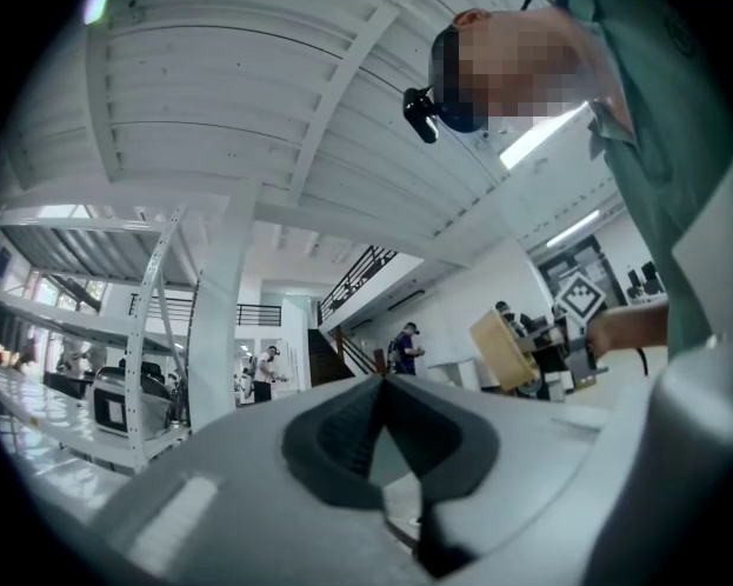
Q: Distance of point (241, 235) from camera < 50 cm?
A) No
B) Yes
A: A) No
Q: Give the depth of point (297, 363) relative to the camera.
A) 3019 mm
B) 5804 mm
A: A) 3019 mm
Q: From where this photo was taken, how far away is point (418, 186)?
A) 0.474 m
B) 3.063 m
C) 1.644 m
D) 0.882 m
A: C) 1.644 m
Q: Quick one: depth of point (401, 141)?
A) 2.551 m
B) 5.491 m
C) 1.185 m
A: C) 1.185 m
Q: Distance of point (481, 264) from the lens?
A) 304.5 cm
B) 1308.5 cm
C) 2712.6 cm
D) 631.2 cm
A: A) 304.5 cm
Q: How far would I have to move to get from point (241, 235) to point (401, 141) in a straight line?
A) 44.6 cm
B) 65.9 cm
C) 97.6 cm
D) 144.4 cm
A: D) 144.4 cm
